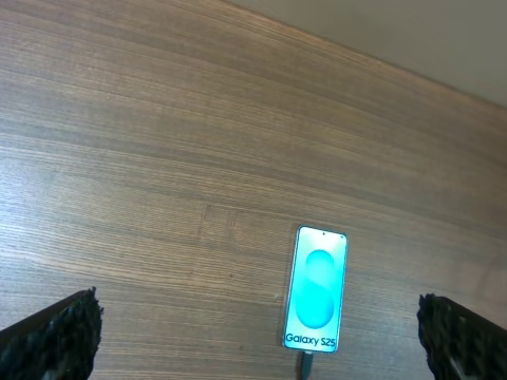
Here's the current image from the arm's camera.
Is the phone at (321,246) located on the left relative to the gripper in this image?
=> No.
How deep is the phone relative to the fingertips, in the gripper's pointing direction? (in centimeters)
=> 28.8
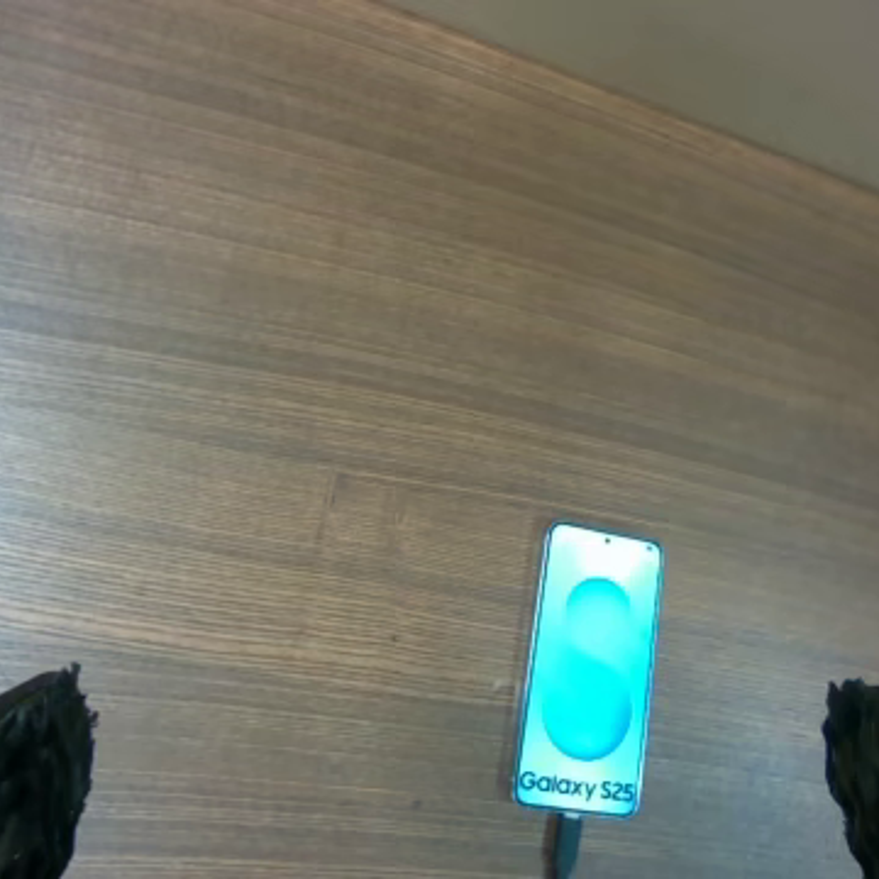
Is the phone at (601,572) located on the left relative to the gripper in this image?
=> No.
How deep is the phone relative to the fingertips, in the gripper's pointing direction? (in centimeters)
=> 28.7
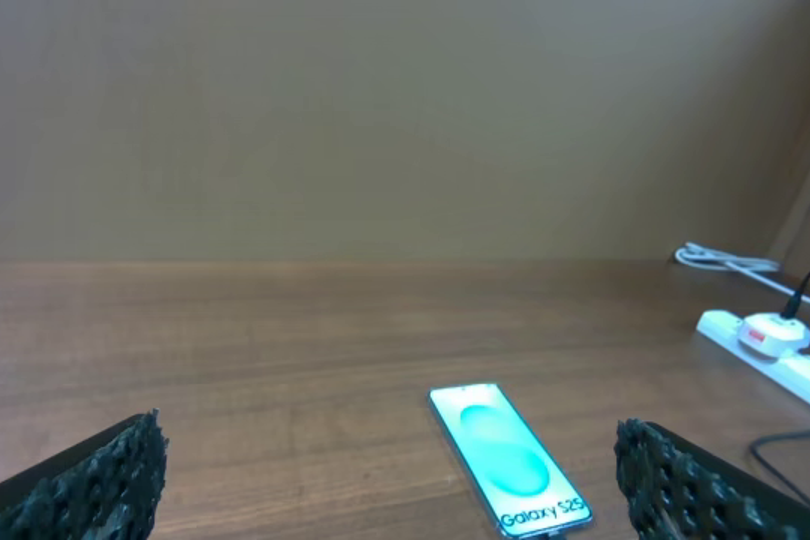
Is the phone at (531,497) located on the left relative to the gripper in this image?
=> No.
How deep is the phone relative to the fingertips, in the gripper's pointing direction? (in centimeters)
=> 16.2
